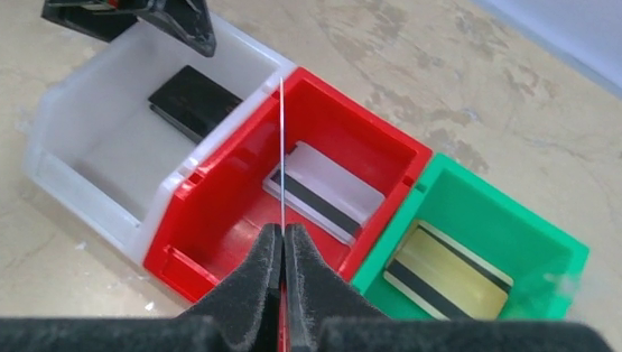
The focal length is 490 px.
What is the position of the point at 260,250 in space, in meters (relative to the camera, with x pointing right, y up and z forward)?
(-0.012, -0.018, 0.116)

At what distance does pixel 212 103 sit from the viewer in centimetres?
42.4

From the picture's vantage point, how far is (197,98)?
0.425m

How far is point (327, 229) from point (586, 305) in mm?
217

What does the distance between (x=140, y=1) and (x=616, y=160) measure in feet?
1.464

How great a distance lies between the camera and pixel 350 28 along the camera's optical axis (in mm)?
512

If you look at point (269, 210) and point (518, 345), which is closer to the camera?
point (518, 345)

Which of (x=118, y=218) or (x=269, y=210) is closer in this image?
(x=118, y=218)

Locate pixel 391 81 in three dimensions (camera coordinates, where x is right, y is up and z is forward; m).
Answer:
(0.078, 0.093, 0.484)

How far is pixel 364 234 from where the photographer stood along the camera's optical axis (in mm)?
310

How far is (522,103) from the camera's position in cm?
49.5

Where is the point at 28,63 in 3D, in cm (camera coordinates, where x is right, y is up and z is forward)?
(-25.8, 10.3, 43.1)

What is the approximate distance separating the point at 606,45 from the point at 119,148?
509mm

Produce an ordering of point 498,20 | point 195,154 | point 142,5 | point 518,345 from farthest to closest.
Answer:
1. point 498,20
2. point 195,154
3. point 142,5
4. point 518,345

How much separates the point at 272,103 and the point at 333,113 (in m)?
0.049

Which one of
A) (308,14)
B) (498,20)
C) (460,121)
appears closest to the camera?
(460,121)

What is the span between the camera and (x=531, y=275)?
0.357 meters

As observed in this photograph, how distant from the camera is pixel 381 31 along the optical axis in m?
0.516

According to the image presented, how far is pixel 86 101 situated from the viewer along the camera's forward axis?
0.355 meters

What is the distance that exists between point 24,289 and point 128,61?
18.5 cm

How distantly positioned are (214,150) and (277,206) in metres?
0.092

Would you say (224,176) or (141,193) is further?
(141,193)

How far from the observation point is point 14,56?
0.432 meters
